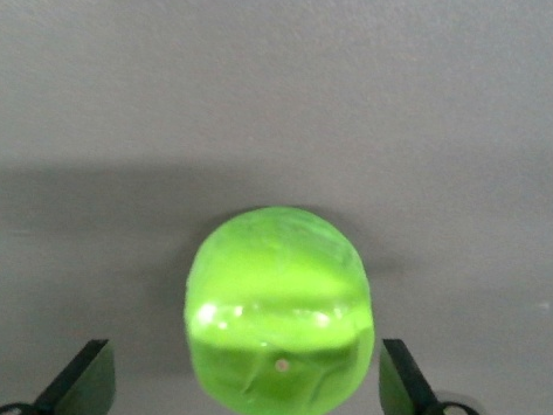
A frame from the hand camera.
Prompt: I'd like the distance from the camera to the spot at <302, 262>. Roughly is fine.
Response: 6 inches

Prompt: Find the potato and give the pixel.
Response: I can't spot any potato.

